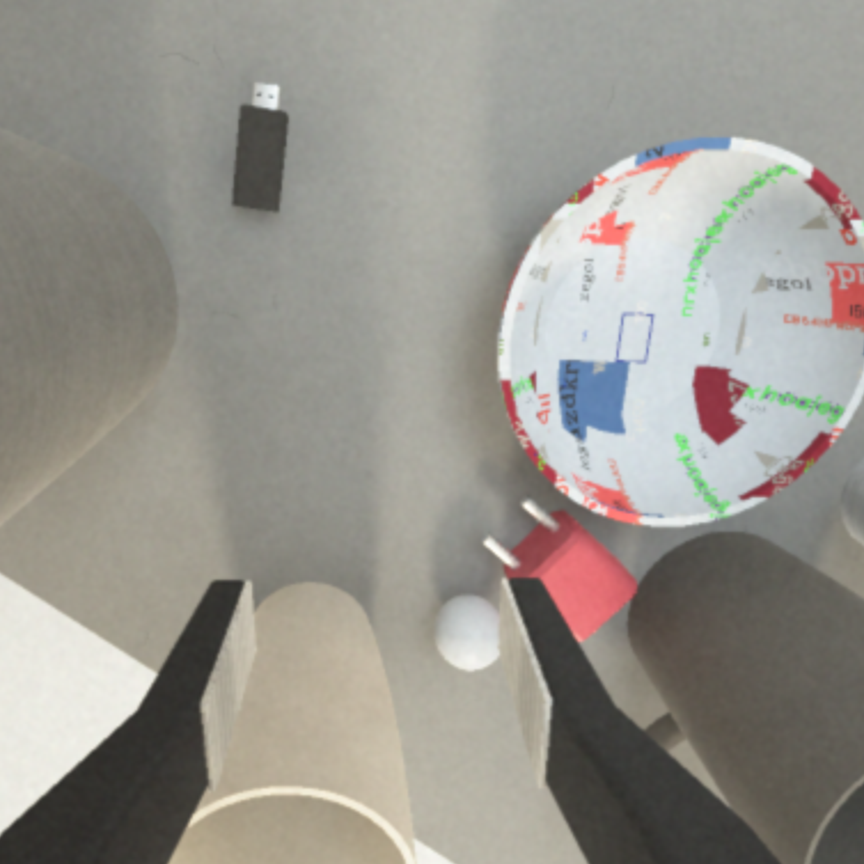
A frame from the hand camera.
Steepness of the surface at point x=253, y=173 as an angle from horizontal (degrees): 0 deg
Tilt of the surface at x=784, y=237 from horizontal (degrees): 59 deg
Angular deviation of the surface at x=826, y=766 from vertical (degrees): 0 deg
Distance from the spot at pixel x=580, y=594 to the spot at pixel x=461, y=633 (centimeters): 4.3 cm
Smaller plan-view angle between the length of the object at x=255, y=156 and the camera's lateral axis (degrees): 80 deg
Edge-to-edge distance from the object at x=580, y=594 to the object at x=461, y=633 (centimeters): 1.1 cm
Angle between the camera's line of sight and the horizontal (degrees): 71 deg
